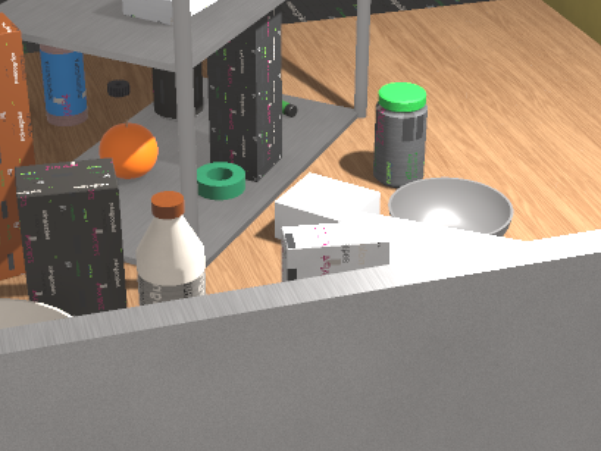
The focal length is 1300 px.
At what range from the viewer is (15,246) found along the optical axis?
1383 millimetres

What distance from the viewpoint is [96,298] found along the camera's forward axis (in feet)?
4.14

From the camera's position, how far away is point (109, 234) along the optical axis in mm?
1230

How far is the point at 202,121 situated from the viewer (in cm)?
171.3

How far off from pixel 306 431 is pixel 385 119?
90.1cm

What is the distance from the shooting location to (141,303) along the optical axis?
1.22 meters

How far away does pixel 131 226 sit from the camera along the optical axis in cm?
147.7

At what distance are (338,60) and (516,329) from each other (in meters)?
1.27

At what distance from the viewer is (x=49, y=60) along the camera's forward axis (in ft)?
5.48

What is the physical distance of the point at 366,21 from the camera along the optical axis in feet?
5.48

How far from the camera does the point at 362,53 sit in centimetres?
169.2

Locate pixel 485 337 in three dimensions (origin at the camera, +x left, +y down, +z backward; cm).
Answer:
(-9.5, 5.8, -67.0)

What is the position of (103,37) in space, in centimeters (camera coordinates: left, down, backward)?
(20.2, -19.3, -133.0)

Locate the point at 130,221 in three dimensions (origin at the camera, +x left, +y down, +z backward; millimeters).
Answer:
(196, -5, -1488)
